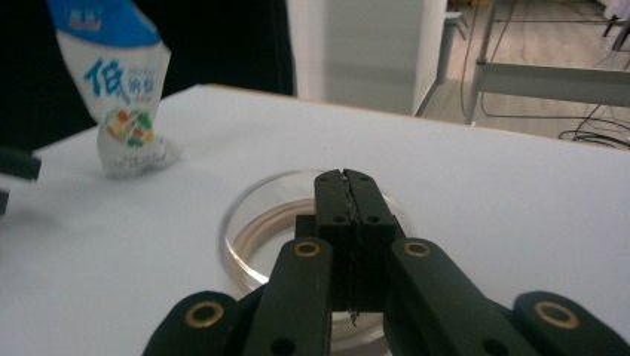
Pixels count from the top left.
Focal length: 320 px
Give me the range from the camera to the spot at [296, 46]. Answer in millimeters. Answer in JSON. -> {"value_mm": 1841}
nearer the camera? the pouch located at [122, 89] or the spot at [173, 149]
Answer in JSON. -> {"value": "pouch located at [122, 89]"}
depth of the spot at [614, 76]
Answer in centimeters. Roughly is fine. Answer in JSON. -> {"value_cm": 132}
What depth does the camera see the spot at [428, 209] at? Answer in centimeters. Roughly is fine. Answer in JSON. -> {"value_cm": 29}
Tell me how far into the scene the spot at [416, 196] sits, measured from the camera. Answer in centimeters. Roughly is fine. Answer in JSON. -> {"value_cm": 31}
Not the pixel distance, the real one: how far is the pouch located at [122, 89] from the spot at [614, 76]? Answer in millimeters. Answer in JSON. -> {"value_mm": 1773}
